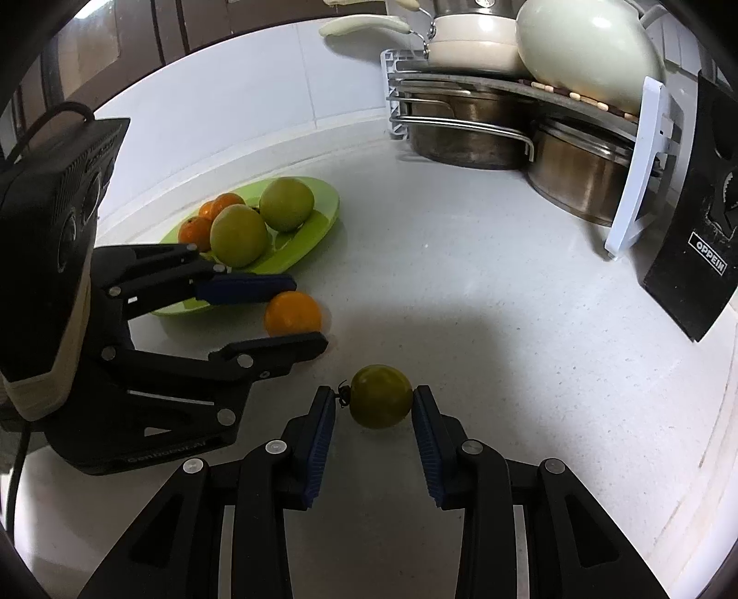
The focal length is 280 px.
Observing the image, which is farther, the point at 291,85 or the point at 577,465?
the point at 291,85

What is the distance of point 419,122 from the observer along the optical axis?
260mm

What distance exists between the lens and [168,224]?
341 millimetres

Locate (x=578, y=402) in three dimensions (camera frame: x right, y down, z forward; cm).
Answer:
(11.2, 4.8, 12.1)

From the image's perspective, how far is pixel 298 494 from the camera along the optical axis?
65 millimetres

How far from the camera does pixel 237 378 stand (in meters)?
0.101

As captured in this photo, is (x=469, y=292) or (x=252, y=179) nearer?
(x=469, y=292)

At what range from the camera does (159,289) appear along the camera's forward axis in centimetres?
11.5

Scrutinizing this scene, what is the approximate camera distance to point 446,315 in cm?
17.1

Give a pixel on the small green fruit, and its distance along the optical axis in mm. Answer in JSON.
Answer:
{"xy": [381, 396], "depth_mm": 112}

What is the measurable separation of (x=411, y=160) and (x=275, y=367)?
0.346 meters

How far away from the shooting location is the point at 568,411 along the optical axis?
4.72 inches

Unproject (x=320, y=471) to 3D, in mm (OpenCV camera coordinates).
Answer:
(-17, 50, 80)

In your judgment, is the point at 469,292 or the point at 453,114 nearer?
the point at 469,292

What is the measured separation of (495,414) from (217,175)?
1.539 feet

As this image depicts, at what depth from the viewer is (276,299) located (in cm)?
15.1

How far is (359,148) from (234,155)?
0.205m

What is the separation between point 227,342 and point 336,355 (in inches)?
3.13
